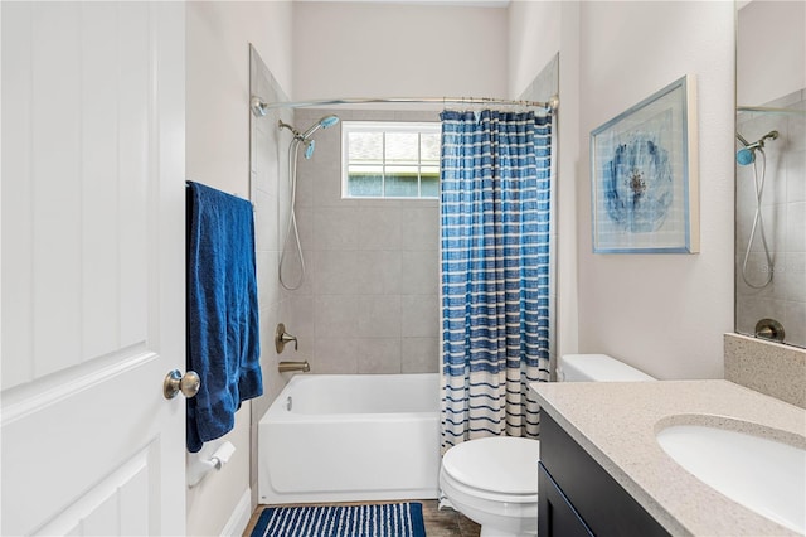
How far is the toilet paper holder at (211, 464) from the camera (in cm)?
138.7
